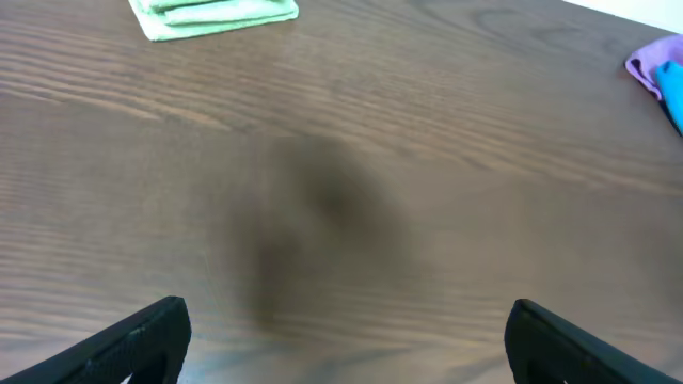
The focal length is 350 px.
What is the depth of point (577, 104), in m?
0.47
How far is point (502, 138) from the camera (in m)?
0.40
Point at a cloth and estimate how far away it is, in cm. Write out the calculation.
Location: (219, 16)
Endpoints: (138, 20), (287, 20)
Apparent size = 287 − 138 = 149 px
True size ≈ 14.9 cm
Depth = focal length × true size / apparent size = 350 × 14.9 / 149 = 35.0 cm
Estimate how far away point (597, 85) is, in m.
0.49
